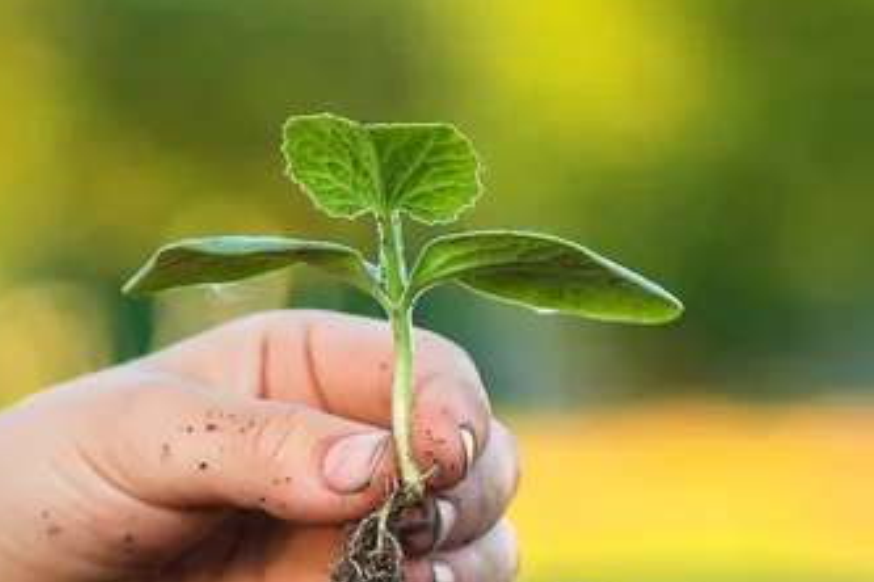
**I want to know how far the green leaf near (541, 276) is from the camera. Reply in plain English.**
The z-distance from the camera to the green leaf near (541, 276) is 19.7 inches.

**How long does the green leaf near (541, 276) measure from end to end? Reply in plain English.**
Lengthwise, the green leaf near (541, 276) comes in at around 2.1 inches.

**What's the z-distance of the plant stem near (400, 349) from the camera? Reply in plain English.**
Seen from the camera, the plant stem near (400, 349) lies at a depth of 19.6 inches.

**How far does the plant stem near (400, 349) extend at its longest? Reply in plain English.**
Along its longest axis, the plant stem near (400, 349) measures 2.3 inches.

